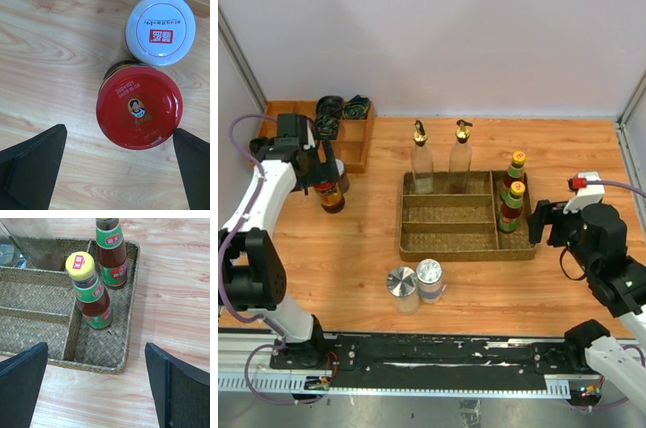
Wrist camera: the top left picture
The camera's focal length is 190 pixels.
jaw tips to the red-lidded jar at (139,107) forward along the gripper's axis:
1 centimetre
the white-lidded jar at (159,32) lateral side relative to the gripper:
Right
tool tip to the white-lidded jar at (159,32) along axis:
7 centimetres
